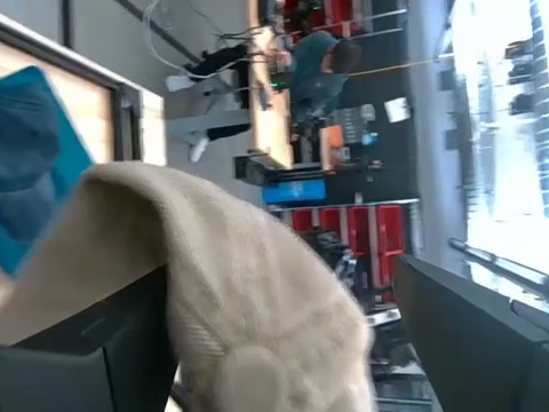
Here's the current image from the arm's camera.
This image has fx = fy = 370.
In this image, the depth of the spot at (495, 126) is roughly 417.4 centimeters.
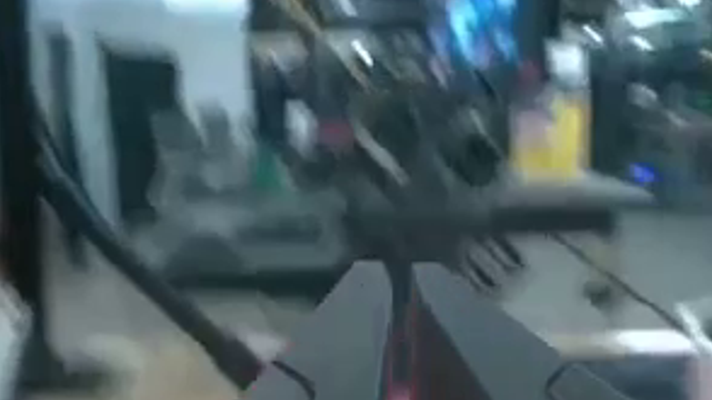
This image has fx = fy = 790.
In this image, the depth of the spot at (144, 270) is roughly 77.8 centimeters.
